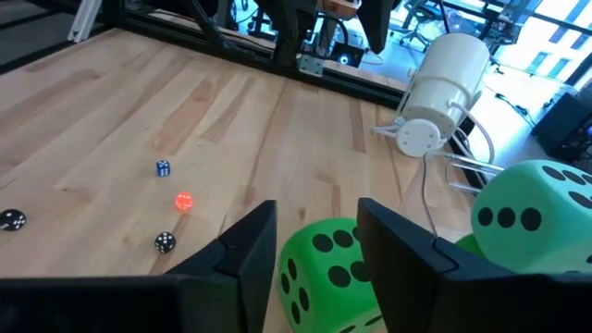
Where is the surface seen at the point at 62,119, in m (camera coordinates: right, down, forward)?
(-0.293, -0.059, 0.380)

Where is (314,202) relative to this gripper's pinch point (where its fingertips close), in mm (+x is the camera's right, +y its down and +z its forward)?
(16, 27, 273)

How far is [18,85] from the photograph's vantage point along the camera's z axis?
1.339 ft

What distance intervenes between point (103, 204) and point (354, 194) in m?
0.30

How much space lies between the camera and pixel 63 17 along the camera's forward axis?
604mm

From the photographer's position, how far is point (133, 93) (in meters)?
0.46

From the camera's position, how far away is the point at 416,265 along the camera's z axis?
69 millimetres

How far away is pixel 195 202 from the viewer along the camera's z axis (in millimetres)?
335

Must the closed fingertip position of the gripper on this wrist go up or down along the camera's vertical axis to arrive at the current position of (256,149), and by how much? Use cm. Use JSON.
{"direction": "up", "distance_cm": 4.3}

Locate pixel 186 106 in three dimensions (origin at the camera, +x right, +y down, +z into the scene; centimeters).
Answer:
(-16.7, -9.3, 47.1)

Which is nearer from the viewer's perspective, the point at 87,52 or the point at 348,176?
the point at 348,176

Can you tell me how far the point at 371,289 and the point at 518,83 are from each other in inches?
178.55

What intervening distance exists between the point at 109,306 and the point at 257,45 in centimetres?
72.5

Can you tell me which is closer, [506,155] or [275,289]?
[275,289]

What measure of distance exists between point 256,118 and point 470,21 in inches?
162.10

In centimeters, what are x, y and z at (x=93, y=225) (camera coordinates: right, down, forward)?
(-18.9, 5.6, 28.3)

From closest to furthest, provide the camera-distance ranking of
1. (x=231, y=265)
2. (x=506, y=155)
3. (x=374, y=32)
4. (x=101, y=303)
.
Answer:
(x=101, y=303), (x=231, y=265), (x=374, y=32), (x=506, y=155)

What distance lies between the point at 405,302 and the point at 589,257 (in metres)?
0.22

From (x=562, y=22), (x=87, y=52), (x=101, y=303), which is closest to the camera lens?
(x=101, y=303)

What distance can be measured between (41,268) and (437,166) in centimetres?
54.2

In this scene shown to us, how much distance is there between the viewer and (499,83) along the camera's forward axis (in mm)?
3749

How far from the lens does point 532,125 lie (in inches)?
129.62

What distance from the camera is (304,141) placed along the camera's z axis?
1.578ft

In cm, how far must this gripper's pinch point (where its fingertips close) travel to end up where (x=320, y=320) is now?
13.3

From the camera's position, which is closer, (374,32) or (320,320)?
(320,320)

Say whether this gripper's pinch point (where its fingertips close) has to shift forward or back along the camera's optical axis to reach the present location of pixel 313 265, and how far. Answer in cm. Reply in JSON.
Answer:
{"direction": "forward", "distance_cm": 11.0}

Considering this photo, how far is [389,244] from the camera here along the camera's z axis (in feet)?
0.27
